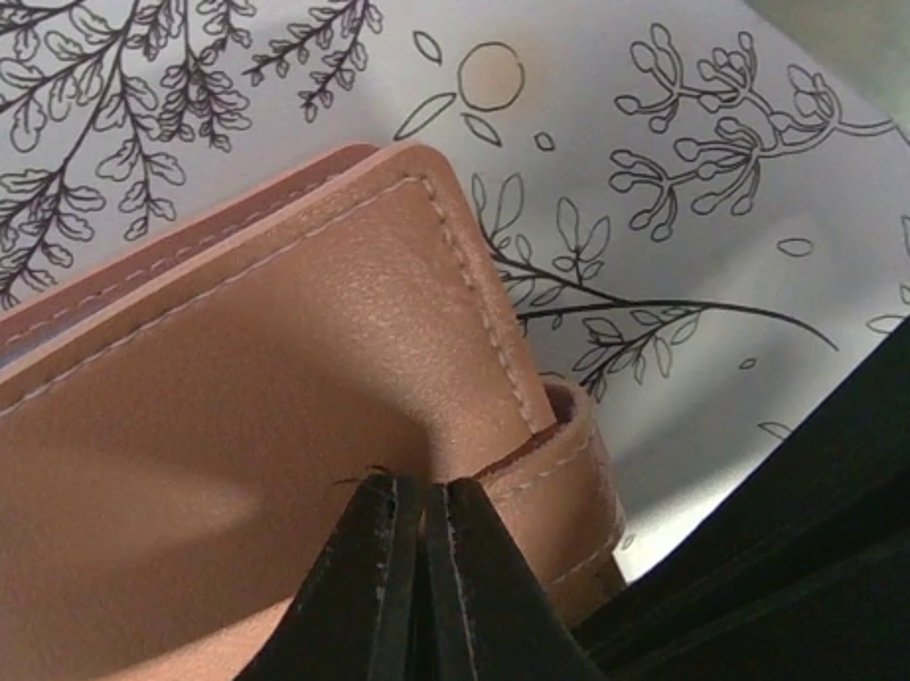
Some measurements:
Q: Should the hand be moved left or right to match up with the tan-brown holder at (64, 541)?
A: I'd say left.
